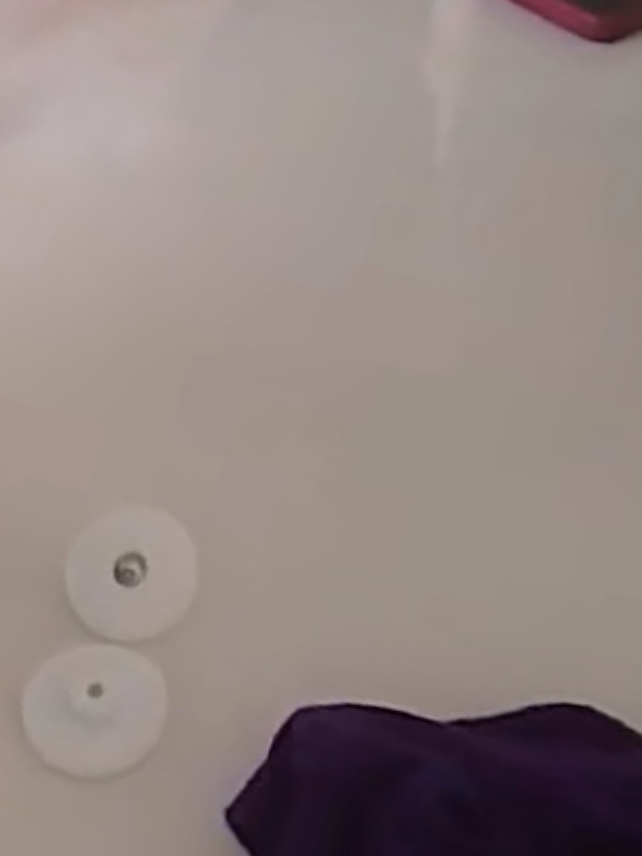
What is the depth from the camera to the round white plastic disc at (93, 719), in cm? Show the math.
Edges: (20, 711), (167, 711)
Real size parallel to the image plane ≈ 3.7 cm
Apparent size = 167 − 20 = 147 px
Focal length ≈ 1200 px
Distance = focal length × real size / apparent size = 1200 × 3.7 / 147 = 30.2 cm
